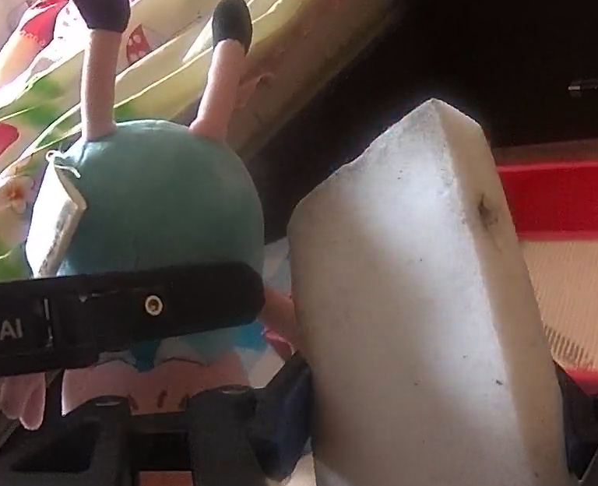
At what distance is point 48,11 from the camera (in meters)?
1.397

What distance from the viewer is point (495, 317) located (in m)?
0.091

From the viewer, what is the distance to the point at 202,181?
173mm

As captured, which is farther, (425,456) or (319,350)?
(319,350)

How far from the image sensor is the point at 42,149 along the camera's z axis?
0.578 meters

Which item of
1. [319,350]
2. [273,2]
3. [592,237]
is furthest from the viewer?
[273,2]

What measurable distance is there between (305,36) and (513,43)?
32.2cm

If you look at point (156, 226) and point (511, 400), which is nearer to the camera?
point (511, 400)

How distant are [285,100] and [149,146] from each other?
57.9cm

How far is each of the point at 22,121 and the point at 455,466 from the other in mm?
817

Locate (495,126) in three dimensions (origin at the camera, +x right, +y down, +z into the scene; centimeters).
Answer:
(33.1, -20.0, 93.8)

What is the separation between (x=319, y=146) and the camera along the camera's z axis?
2.516 ft

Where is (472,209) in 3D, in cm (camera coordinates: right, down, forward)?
(3.1, -0.6, 10.0)

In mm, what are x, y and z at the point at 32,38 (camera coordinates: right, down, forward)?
(-735, -523, 1368)

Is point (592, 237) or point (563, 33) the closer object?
point (592, 237)

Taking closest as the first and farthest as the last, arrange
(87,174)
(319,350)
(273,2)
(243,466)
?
(243,466), (319,350), (87,174), (273,2)

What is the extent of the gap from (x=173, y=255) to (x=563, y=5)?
75.2cm

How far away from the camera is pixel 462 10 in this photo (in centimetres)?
81.6

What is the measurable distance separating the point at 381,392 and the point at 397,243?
29 mm

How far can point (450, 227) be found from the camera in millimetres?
101

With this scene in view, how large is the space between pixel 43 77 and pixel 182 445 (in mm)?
837

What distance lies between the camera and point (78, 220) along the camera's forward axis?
14.7 cm

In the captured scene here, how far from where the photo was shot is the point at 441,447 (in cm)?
9.2
